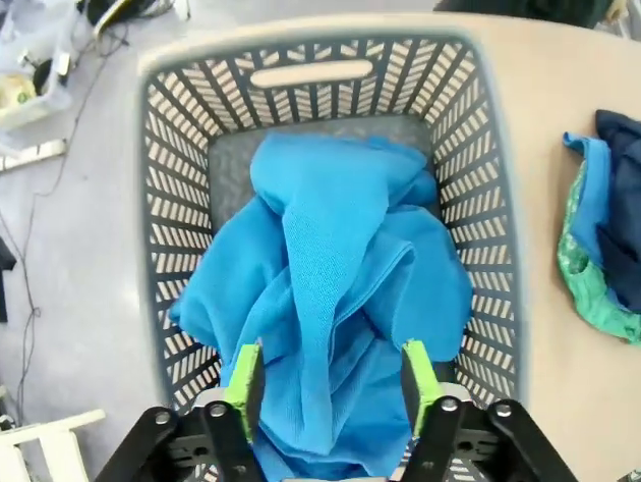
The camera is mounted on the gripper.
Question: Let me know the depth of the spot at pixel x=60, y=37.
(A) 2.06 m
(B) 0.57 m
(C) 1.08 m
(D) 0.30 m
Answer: C

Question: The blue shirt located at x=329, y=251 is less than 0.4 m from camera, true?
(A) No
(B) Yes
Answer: B

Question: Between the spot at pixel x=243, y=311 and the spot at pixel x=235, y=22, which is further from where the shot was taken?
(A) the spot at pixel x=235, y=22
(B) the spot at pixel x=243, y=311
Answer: A

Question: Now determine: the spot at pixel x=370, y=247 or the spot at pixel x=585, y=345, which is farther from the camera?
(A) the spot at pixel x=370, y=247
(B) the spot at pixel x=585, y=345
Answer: B

